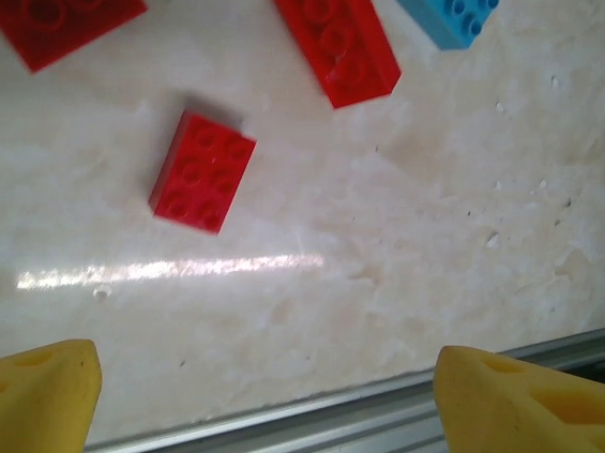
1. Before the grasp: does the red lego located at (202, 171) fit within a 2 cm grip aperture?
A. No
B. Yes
A.
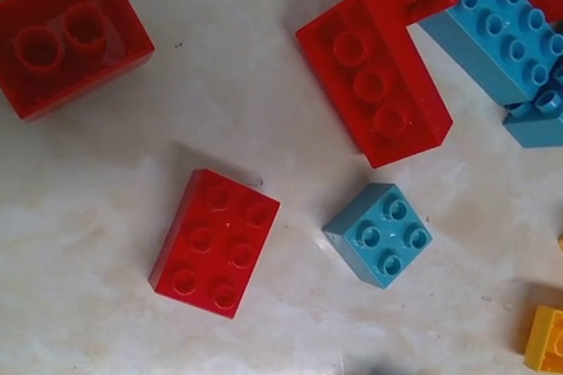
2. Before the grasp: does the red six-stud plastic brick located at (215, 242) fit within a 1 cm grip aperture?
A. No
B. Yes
A.
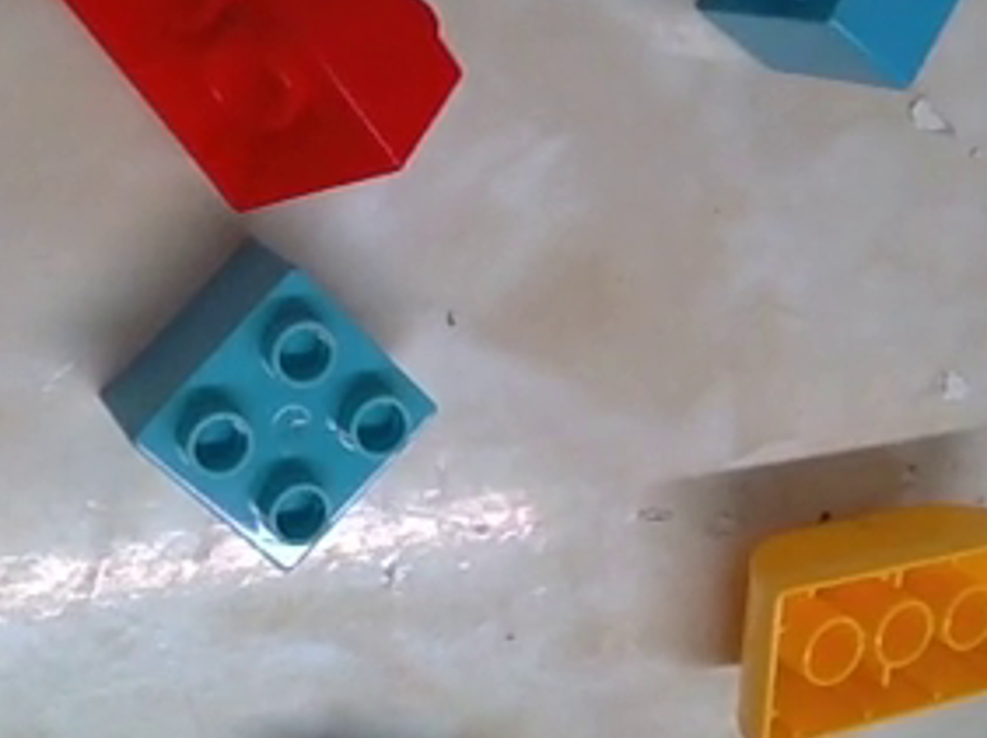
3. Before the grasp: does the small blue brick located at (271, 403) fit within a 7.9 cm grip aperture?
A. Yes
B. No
A.
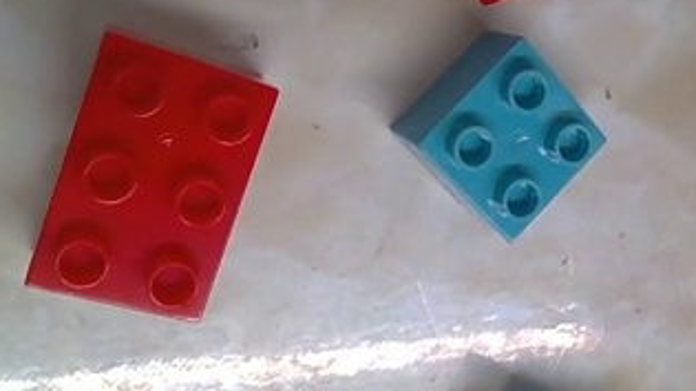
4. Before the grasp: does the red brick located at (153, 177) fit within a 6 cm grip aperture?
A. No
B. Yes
B.
